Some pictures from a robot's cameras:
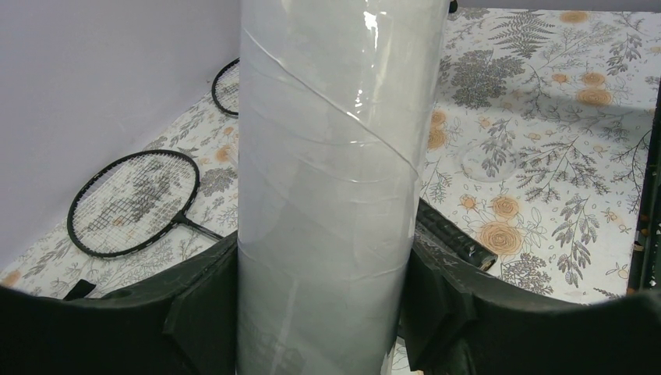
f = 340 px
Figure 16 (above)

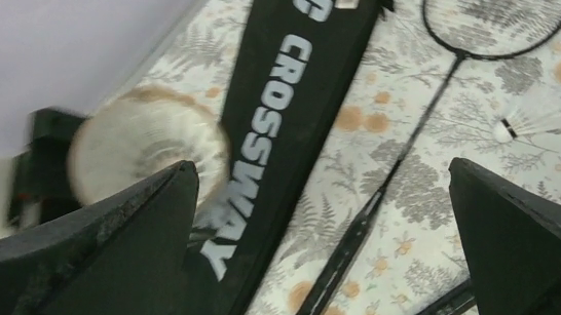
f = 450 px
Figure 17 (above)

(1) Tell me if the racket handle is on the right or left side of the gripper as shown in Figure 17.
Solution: right
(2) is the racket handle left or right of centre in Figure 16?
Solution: left
